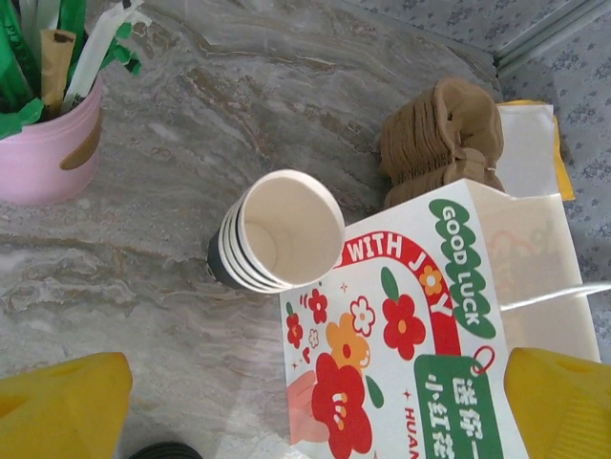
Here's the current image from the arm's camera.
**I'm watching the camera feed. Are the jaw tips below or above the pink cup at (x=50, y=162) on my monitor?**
Below.

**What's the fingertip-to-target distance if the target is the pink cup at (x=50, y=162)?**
270 mm.

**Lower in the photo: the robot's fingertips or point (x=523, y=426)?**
Point (x=523, y=426).

